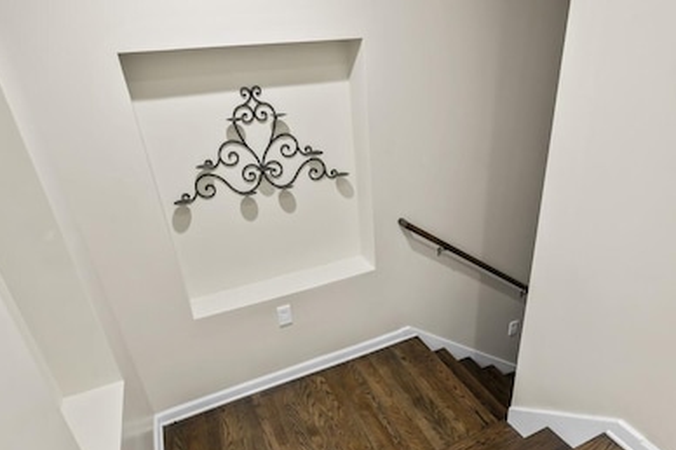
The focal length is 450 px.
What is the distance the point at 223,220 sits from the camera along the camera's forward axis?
2108 millimetres

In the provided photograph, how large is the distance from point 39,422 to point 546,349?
1.61 metres

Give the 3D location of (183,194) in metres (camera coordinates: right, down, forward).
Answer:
(-0.65, -0.12, 1.99)

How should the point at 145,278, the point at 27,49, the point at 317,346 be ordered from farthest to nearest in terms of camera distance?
the point at 317,346 → the point at 145,278 → the point at 27,49

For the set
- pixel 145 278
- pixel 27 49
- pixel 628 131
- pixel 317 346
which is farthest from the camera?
pixel 317 346

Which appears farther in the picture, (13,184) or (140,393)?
(140,393)

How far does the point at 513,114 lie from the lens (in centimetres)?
239

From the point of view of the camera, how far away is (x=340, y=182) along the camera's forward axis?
7.48 ft

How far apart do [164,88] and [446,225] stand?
1513 millimetres

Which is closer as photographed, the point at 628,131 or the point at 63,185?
the point at 628,131

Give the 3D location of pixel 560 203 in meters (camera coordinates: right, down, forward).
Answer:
(0.75, -0.07, 1.45)

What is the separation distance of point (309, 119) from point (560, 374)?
4.99 feet

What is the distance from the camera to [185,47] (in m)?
1.69

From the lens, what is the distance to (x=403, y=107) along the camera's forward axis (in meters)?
2.11

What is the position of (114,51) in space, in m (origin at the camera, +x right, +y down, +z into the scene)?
(-0.74, -0.57, 1.61)

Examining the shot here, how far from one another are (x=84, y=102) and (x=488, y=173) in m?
1.90

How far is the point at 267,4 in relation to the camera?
174 centimetres

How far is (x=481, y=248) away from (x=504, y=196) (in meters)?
0.33

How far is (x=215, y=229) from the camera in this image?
6.91ft

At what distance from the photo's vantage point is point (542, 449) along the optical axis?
1.65 meters

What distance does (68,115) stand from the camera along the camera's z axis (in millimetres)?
1606

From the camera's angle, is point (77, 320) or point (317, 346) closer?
point (77, 320)

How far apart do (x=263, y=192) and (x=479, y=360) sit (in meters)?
1.93
